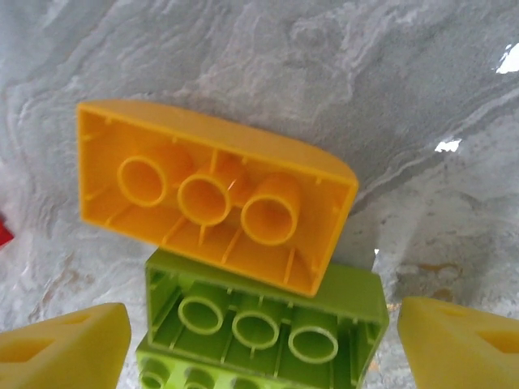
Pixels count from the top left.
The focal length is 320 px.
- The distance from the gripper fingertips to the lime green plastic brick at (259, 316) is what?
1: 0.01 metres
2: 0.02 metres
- 1: 0.01 metres
